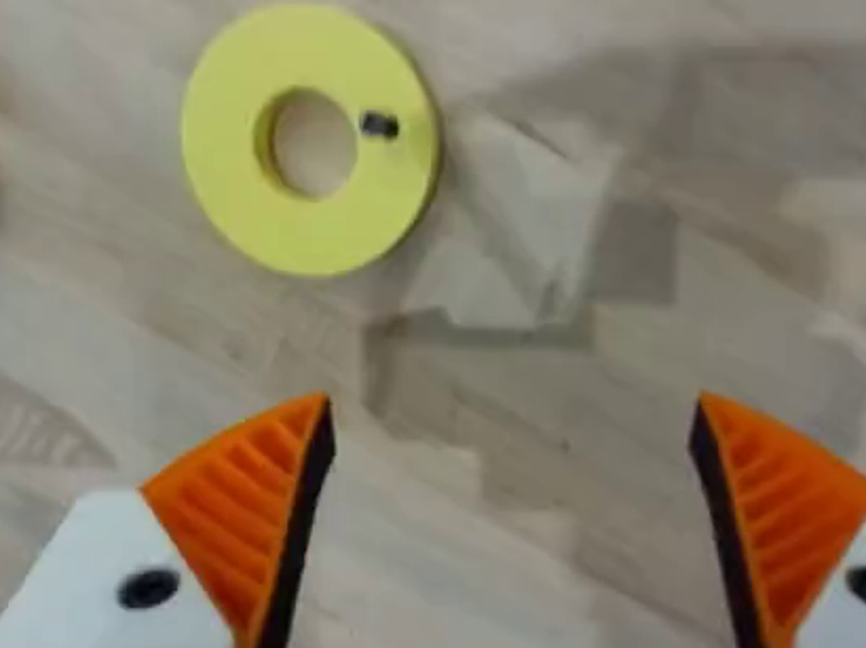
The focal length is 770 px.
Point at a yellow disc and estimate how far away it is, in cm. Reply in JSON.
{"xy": [296, 49], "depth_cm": 25.4}
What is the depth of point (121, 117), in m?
0.28
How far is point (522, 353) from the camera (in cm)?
29.3
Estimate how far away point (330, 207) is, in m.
0.27
